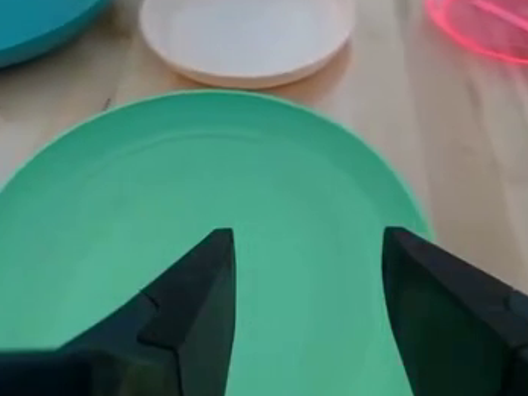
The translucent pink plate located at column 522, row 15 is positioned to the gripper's right.
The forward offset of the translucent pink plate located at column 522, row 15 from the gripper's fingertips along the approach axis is 14.9 inches.
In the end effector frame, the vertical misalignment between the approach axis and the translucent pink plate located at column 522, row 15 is 1.5 inches up.
